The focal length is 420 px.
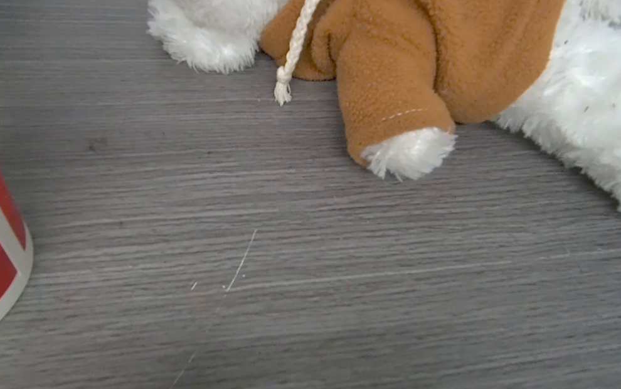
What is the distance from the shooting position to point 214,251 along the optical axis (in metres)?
0.166

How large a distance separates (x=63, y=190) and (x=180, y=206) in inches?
1.92

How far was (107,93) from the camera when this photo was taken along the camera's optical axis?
0.670ft

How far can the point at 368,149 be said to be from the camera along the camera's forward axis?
180 mm

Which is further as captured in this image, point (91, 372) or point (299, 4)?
point (299, 4)

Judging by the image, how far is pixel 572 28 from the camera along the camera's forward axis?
0.641 ft

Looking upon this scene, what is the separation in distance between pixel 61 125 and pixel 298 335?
0.140 m

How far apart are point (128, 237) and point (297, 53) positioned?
10.9 cm

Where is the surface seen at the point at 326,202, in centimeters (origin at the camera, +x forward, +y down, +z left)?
(18.8, 0.3, -0.6)

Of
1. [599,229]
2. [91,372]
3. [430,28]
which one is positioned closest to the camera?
[91,372]

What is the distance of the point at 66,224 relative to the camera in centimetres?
16.2

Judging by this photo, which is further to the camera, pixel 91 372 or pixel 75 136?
pixel 75 136

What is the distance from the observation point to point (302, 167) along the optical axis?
0.197m

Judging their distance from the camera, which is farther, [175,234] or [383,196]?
[383,196]

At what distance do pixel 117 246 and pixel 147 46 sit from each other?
0.389ft

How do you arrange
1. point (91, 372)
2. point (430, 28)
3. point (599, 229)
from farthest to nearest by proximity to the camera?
point (599, 229), point (430, 28), point (91, 372)

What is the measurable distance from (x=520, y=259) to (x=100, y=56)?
227 mm

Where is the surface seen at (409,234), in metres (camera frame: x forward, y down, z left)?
(0.186, 0.016, -0.042)

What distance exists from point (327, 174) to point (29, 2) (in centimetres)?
20.2

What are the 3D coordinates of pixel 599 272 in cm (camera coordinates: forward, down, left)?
(19.2, 3.1, -12.4)

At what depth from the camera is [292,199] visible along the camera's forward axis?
0.186 m

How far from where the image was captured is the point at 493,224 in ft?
0.646

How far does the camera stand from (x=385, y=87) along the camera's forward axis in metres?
0.176
